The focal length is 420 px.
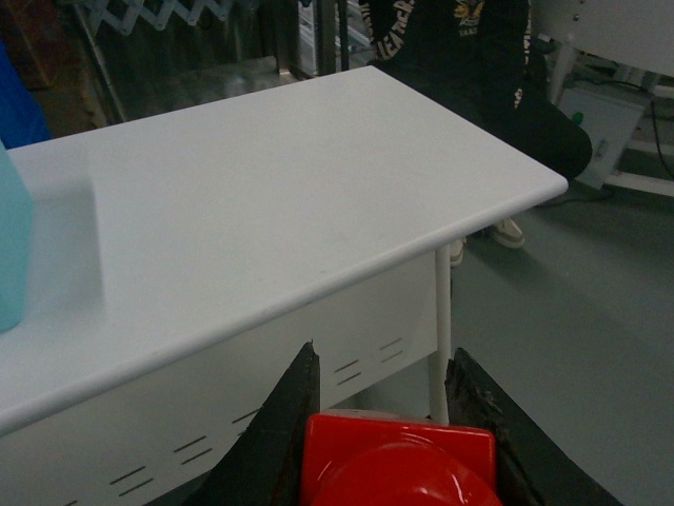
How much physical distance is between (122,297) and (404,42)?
3.583ft

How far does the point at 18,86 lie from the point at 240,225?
797 mm

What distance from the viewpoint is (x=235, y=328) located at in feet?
1.30

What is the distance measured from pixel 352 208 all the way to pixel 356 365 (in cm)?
35.0

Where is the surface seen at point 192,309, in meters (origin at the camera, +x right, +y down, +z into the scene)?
(-0.145, 0.045, 0.404)

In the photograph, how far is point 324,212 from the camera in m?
0.51

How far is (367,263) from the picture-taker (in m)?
0.45

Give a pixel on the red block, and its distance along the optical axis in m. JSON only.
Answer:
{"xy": [399, 464], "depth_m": 0.066}

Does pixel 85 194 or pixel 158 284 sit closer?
pixel 158 284

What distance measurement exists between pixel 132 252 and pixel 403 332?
0.48 meters

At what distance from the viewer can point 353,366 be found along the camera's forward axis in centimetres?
75.5

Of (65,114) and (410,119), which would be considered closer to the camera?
(410,119)

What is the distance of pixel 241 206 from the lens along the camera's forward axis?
0.53 meters

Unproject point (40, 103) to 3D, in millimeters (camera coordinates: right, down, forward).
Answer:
(-739, -390, 1025)

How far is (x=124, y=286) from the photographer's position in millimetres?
429

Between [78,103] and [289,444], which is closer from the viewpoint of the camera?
[289,444]

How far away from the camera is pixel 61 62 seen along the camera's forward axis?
3.619ft

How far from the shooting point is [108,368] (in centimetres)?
36.0
